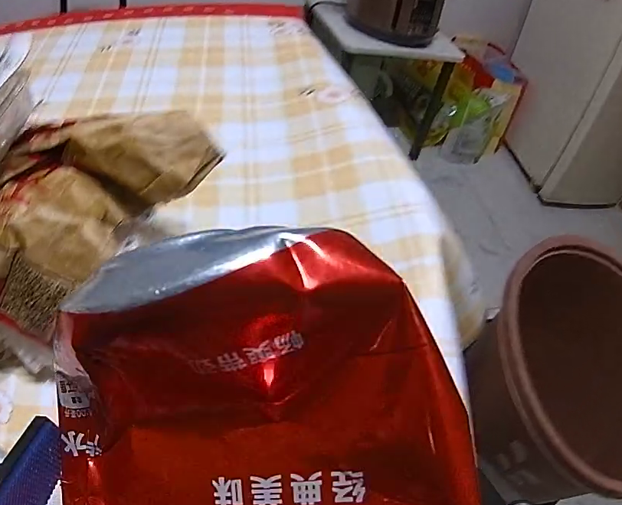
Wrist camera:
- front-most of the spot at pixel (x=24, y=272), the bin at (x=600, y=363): the spot at pixel (x=24, y=272)
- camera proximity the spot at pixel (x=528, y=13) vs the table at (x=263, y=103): the table at (x=263, y=103)
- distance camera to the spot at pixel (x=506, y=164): 169 cm
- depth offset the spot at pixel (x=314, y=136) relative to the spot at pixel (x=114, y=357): 31 cm
